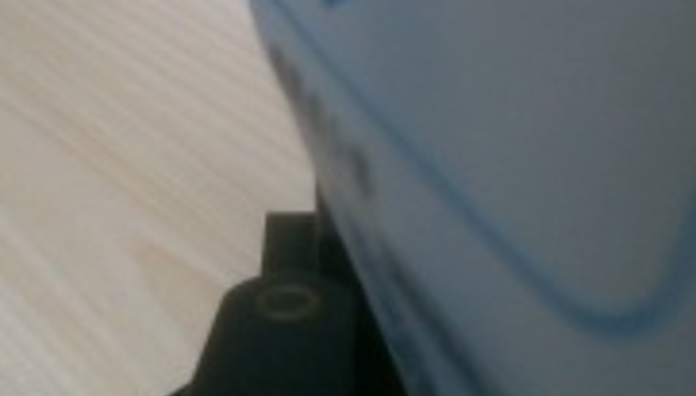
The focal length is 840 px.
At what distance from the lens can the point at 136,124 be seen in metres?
0.239

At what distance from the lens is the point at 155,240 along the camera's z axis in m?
0.208

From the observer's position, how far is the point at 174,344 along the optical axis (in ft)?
0.617

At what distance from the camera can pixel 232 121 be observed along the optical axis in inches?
9.99

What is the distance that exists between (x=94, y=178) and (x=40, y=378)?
0.062 metres

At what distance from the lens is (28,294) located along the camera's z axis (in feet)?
0.608

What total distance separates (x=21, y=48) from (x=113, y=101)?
0.035 metres

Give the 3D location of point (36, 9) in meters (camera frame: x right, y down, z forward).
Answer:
(-0.102, -0.062, 0.265)

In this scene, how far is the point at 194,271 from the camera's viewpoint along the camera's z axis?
0.205 m

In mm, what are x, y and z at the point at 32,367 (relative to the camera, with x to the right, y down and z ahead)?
(-65, 34, 173)

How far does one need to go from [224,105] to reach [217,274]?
0.070m

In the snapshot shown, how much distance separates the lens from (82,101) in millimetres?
239

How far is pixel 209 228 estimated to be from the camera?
0.712ft

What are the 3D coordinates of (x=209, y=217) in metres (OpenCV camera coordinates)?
(-0.036, 0.005, 0.220)

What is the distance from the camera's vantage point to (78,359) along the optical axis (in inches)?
6.98
